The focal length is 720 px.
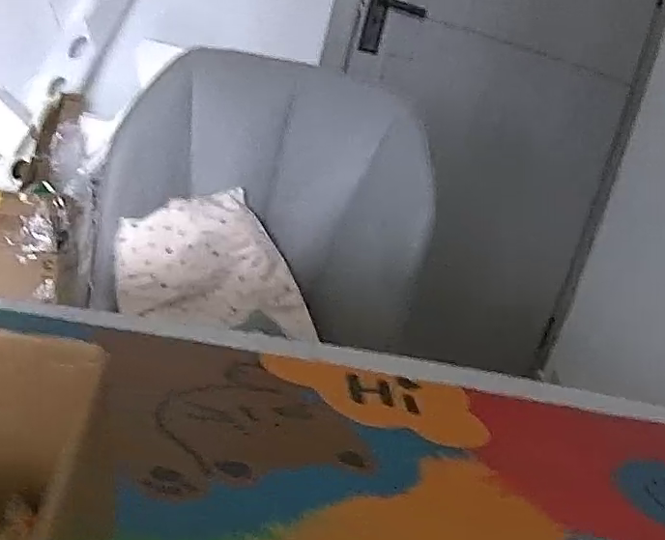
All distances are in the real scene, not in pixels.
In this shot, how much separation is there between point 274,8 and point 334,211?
985 mm

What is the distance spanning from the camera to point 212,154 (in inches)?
41.63

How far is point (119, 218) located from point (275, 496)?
686mm

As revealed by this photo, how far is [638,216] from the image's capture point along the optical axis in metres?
1.789

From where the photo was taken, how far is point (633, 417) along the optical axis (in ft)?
1.858

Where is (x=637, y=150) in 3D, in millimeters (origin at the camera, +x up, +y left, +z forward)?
(359, -837, 1874)

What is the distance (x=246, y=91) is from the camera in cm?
106.9

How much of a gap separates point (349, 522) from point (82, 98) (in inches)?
64.49

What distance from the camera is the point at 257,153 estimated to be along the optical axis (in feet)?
3.527

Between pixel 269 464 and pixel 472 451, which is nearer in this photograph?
pixel 269 464

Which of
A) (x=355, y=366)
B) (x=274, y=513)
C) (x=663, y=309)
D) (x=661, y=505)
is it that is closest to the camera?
(x=274, y=513)

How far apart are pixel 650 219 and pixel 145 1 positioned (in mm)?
1434

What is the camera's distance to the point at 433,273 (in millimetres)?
2102

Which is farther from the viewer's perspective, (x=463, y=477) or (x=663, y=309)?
(x=663, y=309)

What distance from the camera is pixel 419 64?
189.1cm

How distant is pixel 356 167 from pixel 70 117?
3.270 feet

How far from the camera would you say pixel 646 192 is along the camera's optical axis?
1781mm

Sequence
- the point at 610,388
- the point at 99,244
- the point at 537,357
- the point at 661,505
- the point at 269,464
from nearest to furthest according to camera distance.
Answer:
the point at 269,464
the point at 661,505
the point at 99,244
the point at 610,388
the point at 537,357

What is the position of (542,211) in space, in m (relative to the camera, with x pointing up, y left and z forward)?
(0.183, -0.604, 2.035)

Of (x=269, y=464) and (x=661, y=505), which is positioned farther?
(x=661, y=505)

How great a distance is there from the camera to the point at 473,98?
6.306 feet

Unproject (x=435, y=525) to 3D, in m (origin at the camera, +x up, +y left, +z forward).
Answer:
(-0.140, -0.057, 0.378)

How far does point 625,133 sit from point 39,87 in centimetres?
160.8
